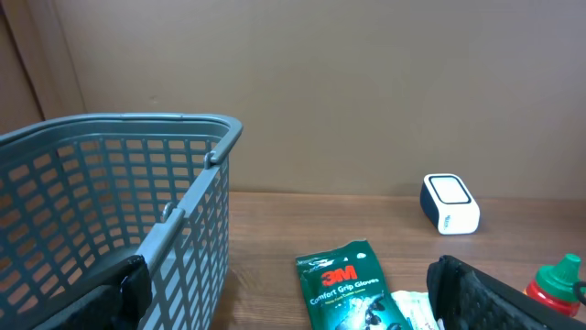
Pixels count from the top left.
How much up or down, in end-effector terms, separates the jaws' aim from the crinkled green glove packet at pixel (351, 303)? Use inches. 11.9 down
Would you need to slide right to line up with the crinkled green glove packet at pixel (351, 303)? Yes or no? yes
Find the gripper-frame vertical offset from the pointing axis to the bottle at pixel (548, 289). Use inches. 7.6 down
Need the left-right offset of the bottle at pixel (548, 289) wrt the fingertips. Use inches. 11.0 right
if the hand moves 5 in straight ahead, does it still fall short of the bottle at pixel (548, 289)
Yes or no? yes
